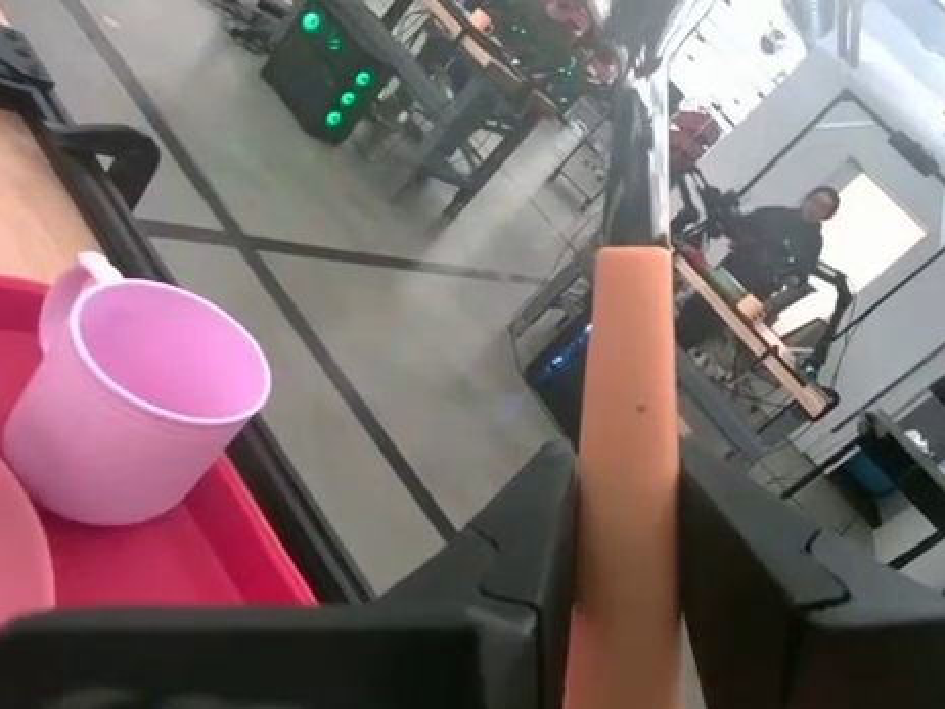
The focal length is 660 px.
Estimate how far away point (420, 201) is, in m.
3.68
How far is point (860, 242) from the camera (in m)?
3.39
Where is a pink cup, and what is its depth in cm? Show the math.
Position in the image: (152, 381)
Opposite edges: (84, 522), (181, 288)
Apparent size = √((181 - 84)² + (522 - 288)²) = 253 px
Real size ≈ 11.5 cm
Depth = focal length · real size / apparent size = 660 · 11.5 / 253 = 30.0 cm
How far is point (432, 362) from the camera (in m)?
2.56
